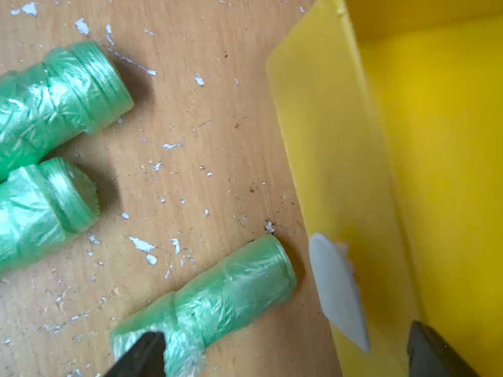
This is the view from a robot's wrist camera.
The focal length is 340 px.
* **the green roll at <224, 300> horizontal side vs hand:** left
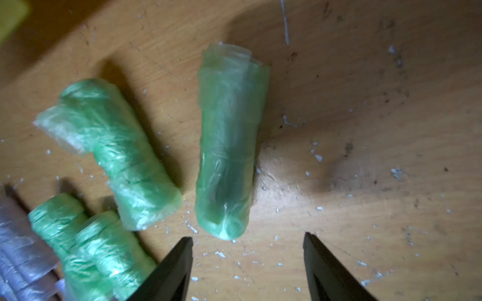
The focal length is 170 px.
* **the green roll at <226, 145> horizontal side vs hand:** left
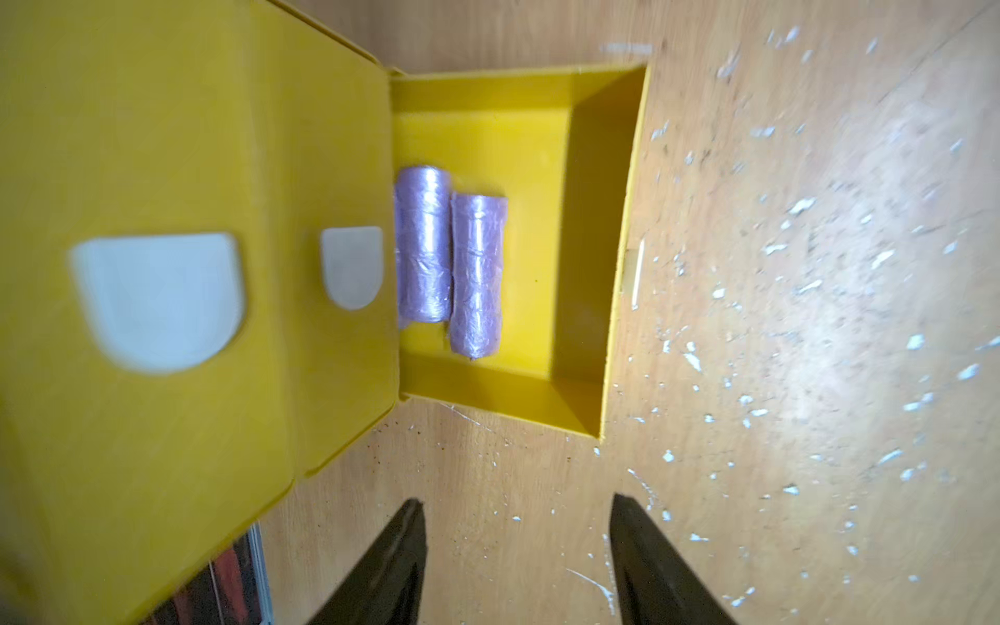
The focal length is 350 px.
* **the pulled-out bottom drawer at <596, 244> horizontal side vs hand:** right
